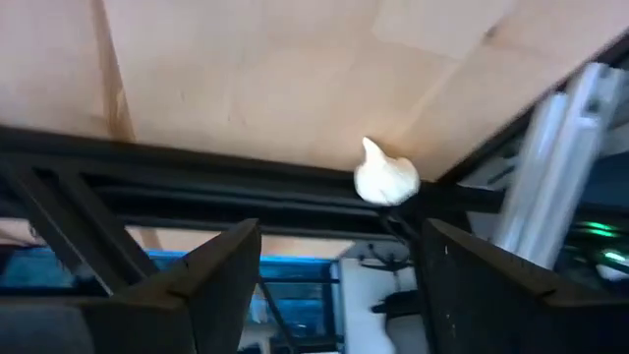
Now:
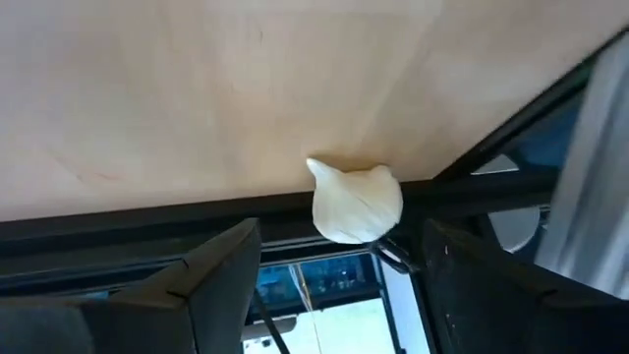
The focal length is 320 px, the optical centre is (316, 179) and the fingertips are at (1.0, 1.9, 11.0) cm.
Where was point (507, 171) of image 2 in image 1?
[479, 188]
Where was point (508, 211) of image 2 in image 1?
[479, 212]
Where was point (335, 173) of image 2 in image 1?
[380, 151]
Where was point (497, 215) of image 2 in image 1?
[473, 216]
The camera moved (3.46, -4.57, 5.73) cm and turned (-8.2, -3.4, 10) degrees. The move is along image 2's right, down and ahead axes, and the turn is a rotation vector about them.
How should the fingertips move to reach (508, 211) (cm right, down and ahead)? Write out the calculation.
Same point in image 1: (479, 212)
Lens distortion: small
Corrected for the turn = (479, 212) rotated by (8.2, 3.4, -10) degrees = (503, 135)
Disparity in y = 135 - 211 = -76 px
Pixels from centre = 135 - 179 = -44 px
Depth = (focal length · move down - pixels from centre · move ahead) / disparity = (320 · (-4.57) - (-44) · 5.73) / (-76) = (-1462.4 - (-252.12)) / (-76) = -1210.28 / (-76) = 15.9 cm
Right of the camera ≈ 9.7 cm
Down from the camera ≈ 1.6 cm
From the fingertips = (right, down, depth) - fingertips = (9.7, 1.6, 15.9) - (1.0, 1.9, 11.0) = (8.7, -0.3, 4.9) cm
Between the fingers? no
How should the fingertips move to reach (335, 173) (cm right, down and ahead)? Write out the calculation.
Same point in image 1: (380, 151)
Lens distortion: small
Corrected for the turn = (380, 151) rotated by (8.2, 3.4, -10) degrees = (392, 91)
Disparity in y = 91 - 173 = -82 px
Pixels from centre = 91 - 179 = -88 px
Depth = (focal length · move down - pixels from centre · move ahead) / disparity = (320 · (-4.57) - (-88) · 5.73) / (-82) = (-1462.4 - (-504.24)) / (-82) = -958.16 / (-82) = 11.7 cm
Right of the camera = (x - centre x) · depth / focal length = (335 - 316) · 11.7 / 320 = 0.7 cm
Down from the camera = (y - centre y) · depth / focal length = (173 - 179) · 11.7 / 320 = -0.2 cm
From the fingertips = (right, down, depth) - fingertips = (0.7, -0.2, 11.7) - (1.0, 1.9, 11.0) = (-0.3, -2.1, 0.7) cm
Between the fingers? maybe
